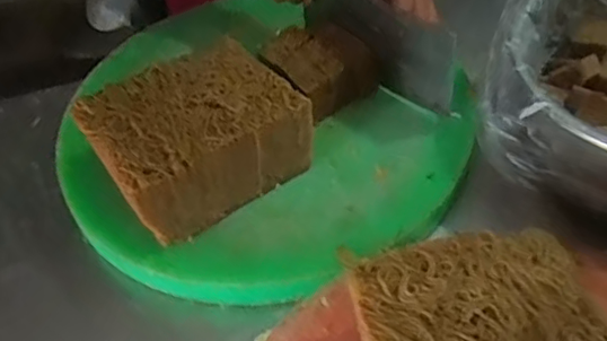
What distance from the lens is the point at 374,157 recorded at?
1.929 ft

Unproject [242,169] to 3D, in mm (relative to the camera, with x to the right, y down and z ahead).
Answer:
(-51, 0, 540)

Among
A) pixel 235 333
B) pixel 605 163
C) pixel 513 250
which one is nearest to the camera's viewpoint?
pixel 513 250

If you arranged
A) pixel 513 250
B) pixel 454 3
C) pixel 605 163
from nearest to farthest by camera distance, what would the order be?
pixel 513 250
pixel 605 163
pixel 454 3

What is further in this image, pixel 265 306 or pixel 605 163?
pixel 265 306

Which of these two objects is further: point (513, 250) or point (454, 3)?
point (454, 3)

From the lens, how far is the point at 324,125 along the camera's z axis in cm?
62.5

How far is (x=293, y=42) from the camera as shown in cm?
63.8

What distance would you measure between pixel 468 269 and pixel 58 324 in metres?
0.338

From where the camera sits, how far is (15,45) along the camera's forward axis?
1.710m

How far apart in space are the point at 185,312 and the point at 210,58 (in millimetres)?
226

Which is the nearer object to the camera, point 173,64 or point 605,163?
point 605,163

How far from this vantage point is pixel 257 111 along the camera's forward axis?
1.759ft

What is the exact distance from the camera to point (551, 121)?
490 mm

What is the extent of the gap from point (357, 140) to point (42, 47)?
136.6cm

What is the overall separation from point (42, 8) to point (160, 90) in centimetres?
131.2

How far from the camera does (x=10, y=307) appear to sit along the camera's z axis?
549 mm

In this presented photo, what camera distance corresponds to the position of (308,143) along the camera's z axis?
22.34 inches

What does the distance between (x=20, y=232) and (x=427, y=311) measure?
392mm

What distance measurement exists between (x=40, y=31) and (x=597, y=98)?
5.009 ft

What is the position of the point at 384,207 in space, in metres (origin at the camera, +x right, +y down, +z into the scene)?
(0.069, 0.031, 0.550)

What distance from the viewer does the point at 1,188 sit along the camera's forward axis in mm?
635

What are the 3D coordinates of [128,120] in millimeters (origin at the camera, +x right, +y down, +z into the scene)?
(-147, -42, 540)
